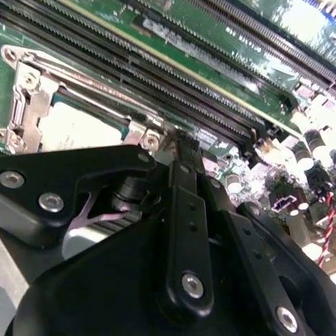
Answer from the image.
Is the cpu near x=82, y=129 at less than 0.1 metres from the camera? No.
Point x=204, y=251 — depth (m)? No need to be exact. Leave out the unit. 0.08
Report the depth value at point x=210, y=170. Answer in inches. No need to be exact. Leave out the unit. 6
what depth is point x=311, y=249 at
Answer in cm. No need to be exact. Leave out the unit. 17
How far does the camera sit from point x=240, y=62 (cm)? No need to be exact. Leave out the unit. 12
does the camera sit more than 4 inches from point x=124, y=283 No.
